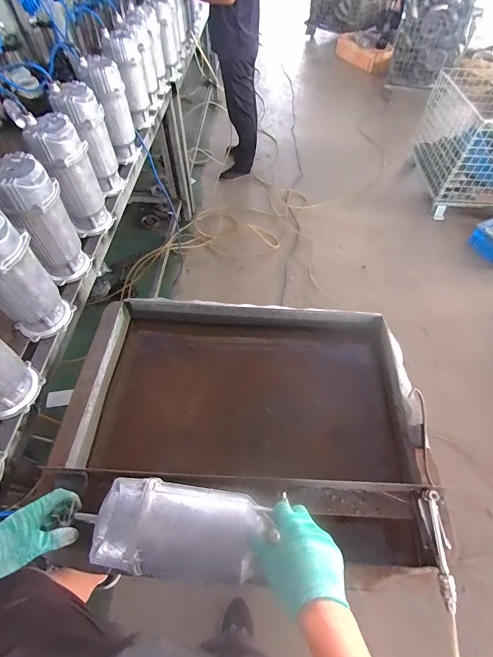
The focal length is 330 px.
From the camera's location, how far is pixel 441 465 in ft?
5.109

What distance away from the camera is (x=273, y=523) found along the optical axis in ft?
1.501

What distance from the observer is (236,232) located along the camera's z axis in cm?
232.9

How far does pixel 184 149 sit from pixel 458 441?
2.168 metres

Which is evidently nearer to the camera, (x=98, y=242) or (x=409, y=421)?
(x=409, y=421)

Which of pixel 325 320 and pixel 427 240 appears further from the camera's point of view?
pixel 427 240

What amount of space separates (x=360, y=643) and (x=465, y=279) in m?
2.331

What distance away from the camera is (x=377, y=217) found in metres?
2.460

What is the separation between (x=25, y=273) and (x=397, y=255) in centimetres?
217.6

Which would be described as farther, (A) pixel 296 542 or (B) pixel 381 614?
(B) pixel 381 614

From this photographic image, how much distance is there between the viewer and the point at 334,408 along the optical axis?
2.856ft

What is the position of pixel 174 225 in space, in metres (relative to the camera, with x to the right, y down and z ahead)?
(-0.443, -0.633, 2.036)

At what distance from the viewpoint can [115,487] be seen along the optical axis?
54.2 cm

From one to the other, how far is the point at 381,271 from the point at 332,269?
0.324m

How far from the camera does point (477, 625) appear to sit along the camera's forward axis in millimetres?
1193

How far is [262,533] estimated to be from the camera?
458 mm

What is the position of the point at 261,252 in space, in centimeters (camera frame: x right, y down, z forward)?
(10.3, -51.5, 223.6)

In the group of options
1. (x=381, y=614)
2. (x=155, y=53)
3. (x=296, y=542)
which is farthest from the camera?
(x=155, y=53)

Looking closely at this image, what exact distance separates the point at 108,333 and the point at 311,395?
556 millimetres

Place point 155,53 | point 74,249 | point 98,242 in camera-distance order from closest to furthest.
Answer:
point 74,249 < point 98,242 < point 155,53

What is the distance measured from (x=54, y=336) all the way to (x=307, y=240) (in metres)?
1.831

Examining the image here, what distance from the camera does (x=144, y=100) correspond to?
1399 millimetres

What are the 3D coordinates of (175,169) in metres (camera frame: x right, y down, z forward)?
(-0.444, -0.992, 2.067)
